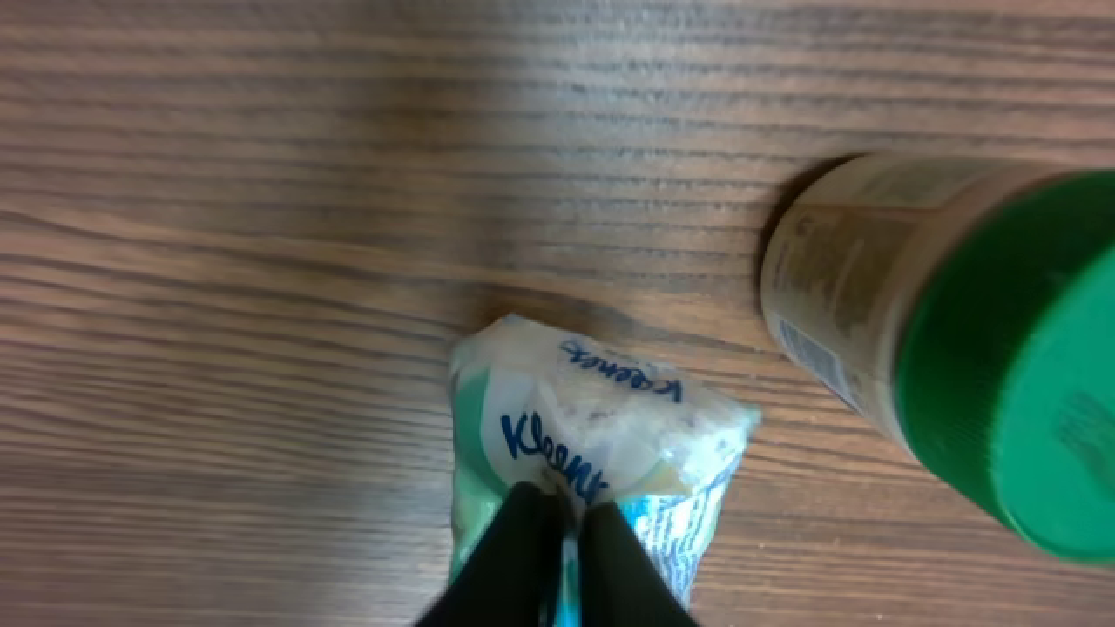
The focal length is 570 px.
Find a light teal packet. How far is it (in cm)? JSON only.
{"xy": [582, 418], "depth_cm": 9.0}
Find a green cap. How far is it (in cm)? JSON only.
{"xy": [1004, 368], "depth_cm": 8.6}
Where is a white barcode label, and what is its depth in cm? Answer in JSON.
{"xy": [810, 354], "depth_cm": 13.9}
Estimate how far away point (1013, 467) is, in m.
0.089
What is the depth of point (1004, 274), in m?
0.090
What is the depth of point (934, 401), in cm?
9.8
